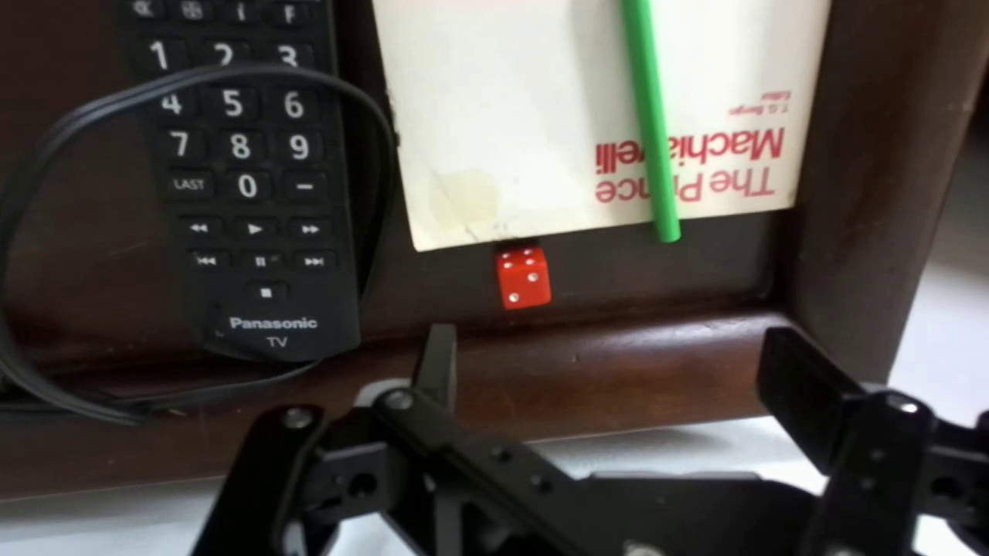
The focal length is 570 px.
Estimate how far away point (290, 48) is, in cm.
13.5
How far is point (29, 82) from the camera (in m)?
0.164
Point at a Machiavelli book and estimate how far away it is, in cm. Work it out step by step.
Location: (510, 116)
Edges: (395, 125), (807, 125)
Apparent span = 807 - 395 = 412 px
Physical span: about 12.4 cm
Distance = focal length * physical span / apparent span = 570 * 12.4 / 412 = 17.2 cm
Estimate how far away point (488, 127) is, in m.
0.168
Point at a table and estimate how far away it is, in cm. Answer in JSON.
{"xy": [433, 289], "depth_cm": 19.6}
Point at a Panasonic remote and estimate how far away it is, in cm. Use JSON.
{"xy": [255, 200], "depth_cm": 15.3}
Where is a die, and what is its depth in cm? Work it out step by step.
Location: (523, 278)
Edges: (519, 247), (527, 307)
Apparent span = sqrt((527 - 519)^2 + (307 - 247)^2) = 61 px
Physical span: about 2.1 cm
Distance = focal length * physical span / apparent span = 570 * 2.1 / 61 = 19.6 cm
